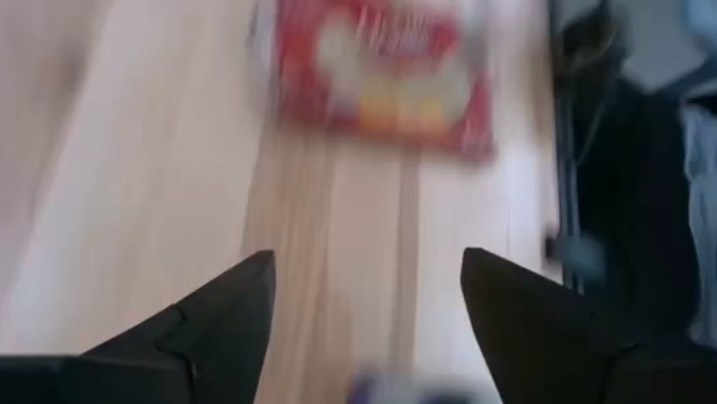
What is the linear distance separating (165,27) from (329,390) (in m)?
0.220

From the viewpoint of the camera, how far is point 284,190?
0.801ft

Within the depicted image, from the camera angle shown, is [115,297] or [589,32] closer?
[115,297]

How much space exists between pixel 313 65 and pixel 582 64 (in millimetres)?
219

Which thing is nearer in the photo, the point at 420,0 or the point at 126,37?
the point at 126,37

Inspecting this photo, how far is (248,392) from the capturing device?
8.3cm

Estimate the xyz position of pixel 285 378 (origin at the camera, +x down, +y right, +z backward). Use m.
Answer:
(0.089, -0.037, -0.216)

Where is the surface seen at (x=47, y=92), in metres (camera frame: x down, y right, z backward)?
(-0.053, -0.151, -0.197)

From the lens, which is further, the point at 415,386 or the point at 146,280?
the point at 415,386

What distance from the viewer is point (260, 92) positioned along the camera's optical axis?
0.254m

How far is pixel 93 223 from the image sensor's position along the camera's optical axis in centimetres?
19.2

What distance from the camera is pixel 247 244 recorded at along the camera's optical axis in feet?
0.739

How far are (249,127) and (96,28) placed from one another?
0.095 meters

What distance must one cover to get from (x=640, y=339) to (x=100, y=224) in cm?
20.7

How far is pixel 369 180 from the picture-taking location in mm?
275

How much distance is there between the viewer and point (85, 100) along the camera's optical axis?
8.05 inches

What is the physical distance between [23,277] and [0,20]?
0.126m

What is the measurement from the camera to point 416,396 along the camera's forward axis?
0.818 ft

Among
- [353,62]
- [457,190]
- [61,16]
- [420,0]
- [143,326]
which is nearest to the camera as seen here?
[143,326]

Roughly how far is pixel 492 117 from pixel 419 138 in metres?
0.098

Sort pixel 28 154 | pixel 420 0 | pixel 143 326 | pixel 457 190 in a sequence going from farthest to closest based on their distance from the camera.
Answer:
1. pixel 420 0
2. pixel 457 190
3. pixel 28 154
4. pixel 143 326

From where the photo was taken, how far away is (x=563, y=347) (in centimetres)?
7.0

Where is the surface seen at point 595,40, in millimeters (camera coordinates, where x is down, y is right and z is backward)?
(-129, 188, -346)
